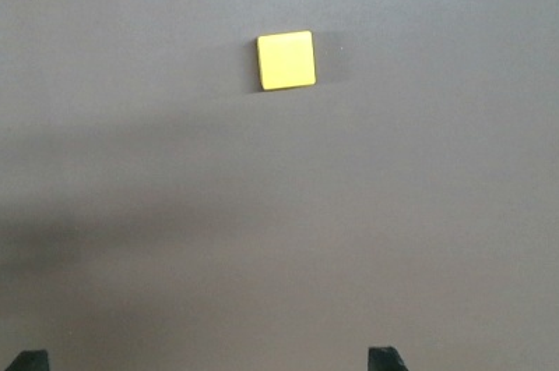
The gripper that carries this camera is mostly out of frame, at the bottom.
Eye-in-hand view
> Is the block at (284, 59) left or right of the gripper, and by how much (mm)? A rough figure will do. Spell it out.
right fifty-four millimetres
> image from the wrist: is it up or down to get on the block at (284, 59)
up
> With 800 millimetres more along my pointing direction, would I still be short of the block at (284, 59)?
nope
